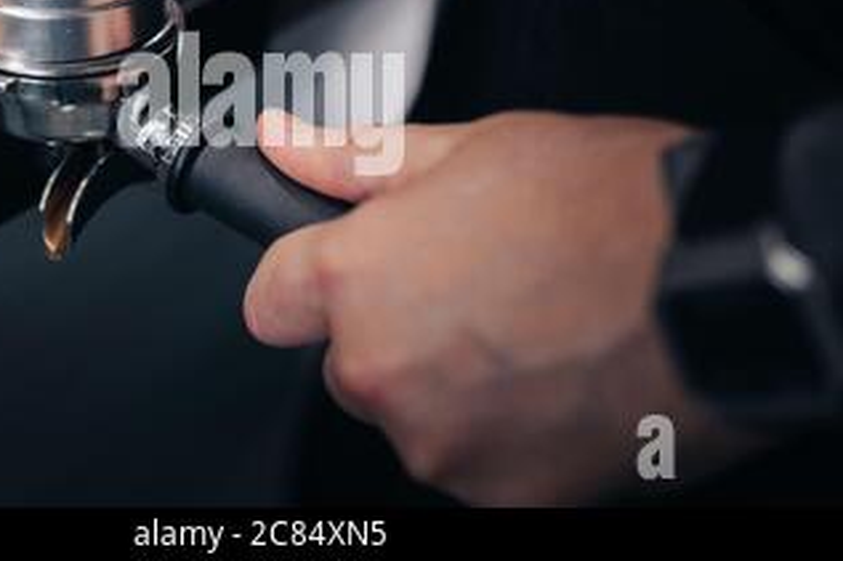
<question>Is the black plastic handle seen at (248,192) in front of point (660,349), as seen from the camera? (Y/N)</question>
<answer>N</answer>
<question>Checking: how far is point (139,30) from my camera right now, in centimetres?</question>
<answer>47.4</answer>
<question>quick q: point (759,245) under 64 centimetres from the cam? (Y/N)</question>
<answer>Y</answer>
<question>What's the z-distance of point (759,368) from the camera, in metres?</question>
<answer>0.372</answer>
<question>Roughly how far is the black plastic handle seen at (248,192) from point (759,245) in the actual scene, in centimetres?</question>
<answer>13.4</answer>
